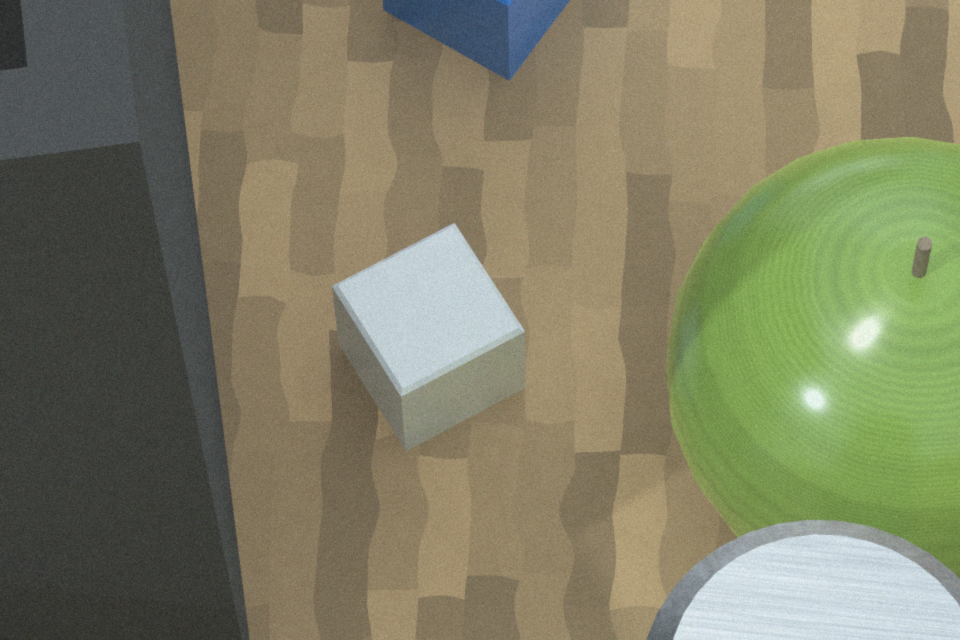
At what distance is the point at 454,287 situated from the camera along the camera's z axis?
26.25 inches

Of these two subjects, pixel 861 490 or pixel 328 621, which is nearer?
pixel 861 490

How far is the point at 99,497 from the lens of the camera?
0.554 m

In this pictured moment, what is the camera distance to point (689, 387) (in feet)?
2.066

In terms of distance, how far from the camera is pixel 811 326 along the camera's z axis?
2.004 feet

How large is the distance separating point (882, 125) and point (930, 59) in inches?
0.70

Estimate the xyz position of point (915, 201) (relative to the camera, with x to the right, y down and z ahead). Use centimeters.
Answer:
(7.4, -2.0, 61.9)

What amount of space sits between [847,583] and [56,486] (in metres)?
0.119

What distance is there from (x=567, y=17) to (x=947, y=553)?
0.511 feet

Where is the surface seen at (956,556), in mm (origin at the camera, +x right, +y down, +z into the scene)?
(81, 40, 620)

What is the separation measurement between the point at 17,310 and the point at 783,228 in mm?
171

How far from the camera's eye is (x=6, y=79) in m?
0.464

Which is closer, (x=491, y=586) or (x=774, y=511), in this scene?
(x=774, y=511)

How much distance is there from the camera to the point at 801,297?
0.613 m

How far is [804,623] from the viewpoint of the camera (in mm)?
521

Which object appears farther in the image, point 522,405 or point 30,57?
point 522,405

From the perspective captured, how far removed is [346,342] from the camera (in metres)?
0.682

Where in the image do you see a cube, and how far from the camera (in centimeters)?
(430,336), 66.3 centimeters
